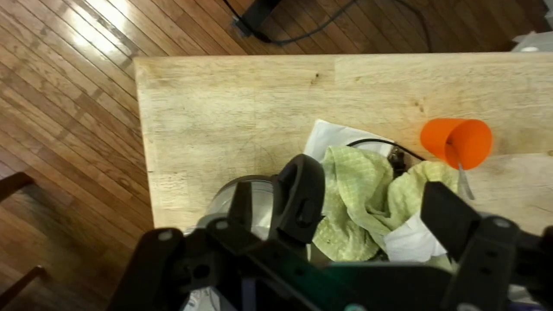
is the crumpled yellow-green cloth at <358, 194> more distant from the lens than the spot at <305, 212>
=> Yes
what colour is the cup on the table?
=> The cup is orange.
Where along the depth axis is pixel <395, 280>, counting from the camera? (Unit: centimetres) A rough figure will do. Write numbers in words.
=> Nine centimetres
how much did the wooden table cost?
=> can't tell from a photo
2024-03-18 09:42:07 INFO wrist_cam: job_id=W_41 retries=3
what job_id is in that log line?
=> The job_id is W_41.
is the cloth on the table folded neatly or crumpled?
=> crumpled
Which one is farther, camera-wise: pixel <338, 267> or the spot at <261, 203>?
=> The spot at <261, 203>
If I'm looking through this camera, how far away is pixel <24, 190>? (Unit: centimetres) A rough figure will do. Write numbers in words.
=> One hundred thirty-two centimetres
